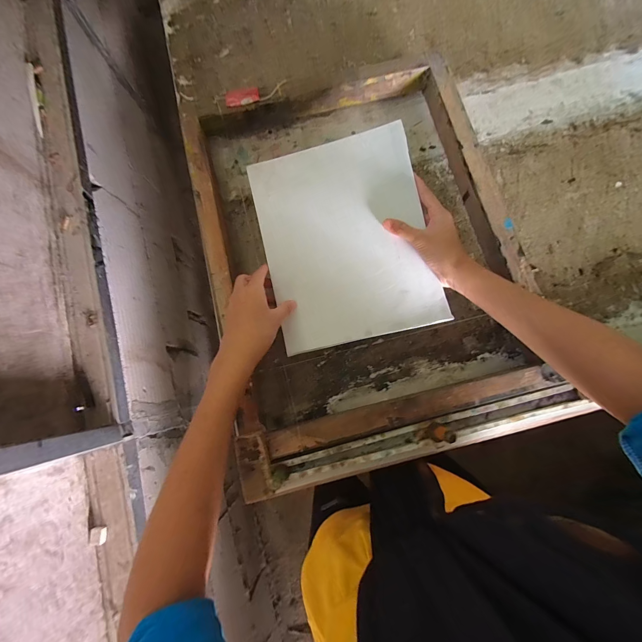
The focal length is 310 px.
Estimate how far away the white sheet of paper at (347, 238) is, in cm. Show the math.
Endpoints: (321, 145), (371, 338)
Physical span ≈ 25.7 cm
Span in pixels = sqrt((371 - 321)^2 + (338 - 145)^2) = 199 px
Depth = focal length * physical span / span in pixels = 310 * 25.7 / 199 = 40.0 cm
